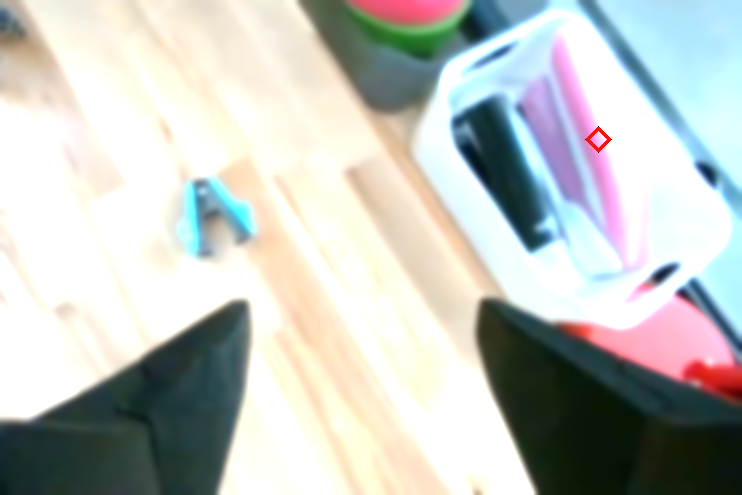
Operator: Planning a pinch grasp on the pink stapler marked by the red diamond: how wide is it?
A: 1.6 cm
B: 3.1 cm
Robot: B
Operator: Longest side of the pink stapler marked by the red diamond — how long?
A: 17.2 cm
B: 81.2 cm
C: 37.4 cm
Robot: A
